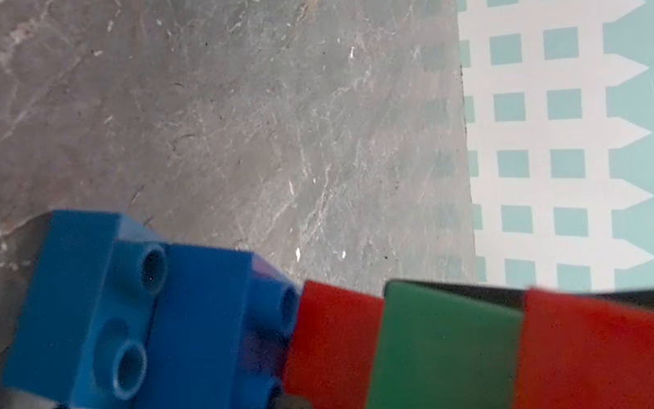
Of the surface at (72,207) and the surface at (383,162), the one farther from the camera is the surface at (383,162).
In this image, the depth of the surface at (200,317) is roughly 10.3 cm.
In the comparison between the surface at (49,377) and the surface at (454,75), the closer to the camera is the surface at (49,377).
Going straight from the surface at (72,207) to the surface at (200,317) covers 3.5 cm.
